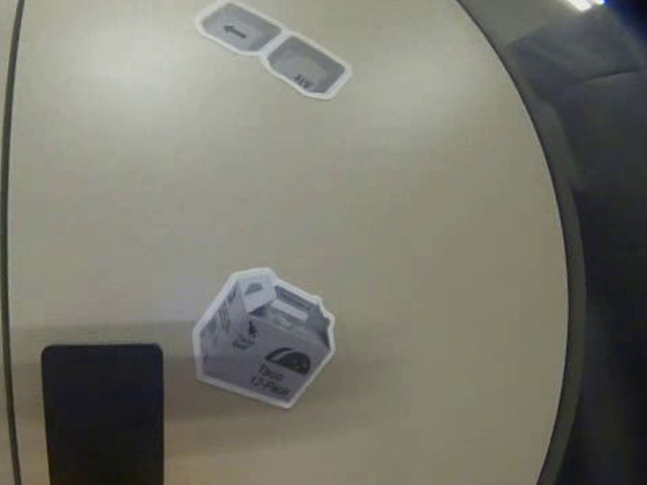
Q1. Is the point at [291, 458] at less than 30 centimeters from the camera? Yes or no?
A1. Yes.

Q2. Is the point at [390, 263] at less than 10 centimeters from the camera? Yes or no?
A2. No.

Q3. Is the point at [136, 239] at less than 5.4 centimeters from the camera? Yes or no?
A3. No.

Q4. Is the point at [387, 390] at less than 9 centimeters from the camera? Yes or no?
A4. No.

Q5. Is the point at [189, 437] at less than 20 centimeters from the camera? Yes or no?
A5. Yes.

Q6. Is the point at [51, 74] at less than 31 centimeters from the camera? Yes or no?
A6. Yes.

